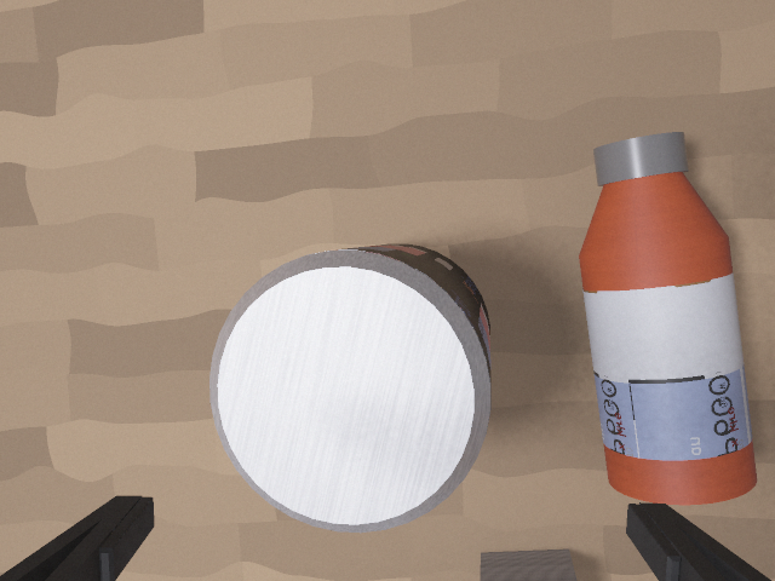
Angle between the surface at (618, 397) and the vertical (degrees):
36°
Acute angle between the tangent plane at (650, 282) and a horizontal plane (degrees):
16°
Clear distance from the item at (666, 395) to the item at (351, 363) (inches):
1.4 in
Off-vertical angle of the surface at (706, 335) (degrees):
70°
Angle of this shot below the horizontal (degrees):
80°
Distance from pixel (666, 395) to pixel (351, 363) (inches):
4.4 in
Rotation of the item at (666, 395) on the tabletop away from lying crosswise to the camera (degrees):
81°
